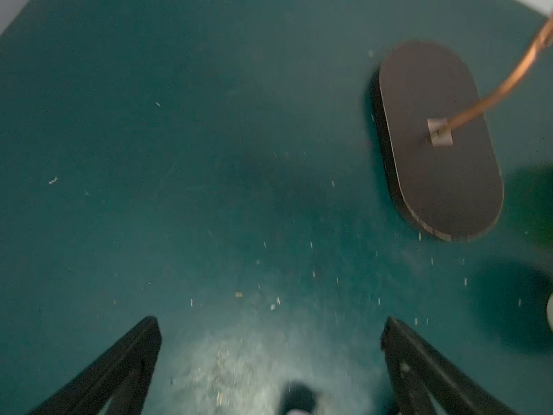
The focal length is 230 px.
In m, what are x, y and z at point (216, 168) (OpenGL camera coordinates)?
(-0.063, 0.039, -0.240)

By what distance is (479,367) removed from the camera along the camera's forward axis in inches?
9.50

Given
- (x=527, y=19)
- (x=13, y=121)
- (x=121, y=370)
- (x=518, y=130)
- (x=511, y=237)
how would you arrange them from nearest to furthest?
(x=121, y=370) → (x=13, y=121) → (x=511, y=237) → (x=518, y=130) → (x=527, y=19)

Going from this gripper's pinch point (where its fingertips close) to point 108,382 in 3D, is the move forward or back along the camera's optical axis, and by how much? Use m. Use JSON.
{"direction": "back", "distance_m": 0.027}

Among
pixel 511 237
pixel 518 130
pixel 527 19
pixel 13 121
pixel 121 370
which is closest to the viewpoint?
pixel 121 370

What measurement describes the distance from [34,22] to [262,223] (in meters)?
0.324

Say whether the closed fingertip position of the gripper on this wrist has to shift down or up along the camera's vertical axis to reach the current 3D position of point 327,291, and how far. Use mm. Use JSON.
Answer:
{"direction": "down", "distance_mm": 30}

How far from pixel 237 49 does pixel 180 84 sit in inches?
3.00

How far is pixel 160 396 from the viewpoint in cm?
20.4

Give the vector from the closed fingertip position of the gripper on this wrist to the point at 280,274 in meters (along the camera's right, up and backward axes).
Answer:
(0.007, -0.014, -0.135)

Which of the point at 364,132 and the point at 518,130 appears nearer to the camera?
the point at 364,132

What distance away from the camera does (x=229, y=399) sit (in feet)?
0.690

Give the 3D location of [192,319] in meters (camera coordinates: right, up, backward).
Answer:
(-0.078, -0.096, -0.216)

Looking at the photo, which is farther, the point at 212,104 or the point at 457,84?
the point at 457,84

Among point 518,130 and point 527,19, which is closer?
point 518,130

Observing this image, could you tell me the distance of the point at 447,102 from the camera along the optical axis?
0.872 feet

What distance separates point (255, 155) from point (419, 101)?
7.52 inches

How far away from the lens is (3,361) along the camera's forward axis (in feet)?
0.637

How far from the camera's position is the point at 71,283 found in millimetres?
208

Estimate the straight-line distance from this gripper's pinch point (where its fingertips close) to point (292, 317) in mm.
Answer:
141

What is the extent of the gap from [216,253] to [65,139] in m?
0.186

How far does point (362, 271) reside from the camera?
24.1 cm

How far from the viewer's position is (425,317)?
0.242m

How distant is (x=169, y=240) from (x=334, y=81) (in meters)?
0.245

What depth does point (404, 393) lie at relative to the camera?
0.087 meters

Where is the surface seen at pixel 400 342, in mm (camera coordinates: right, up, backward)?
(46, -46, -89)

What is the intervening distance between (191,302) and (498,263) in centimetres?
32.5
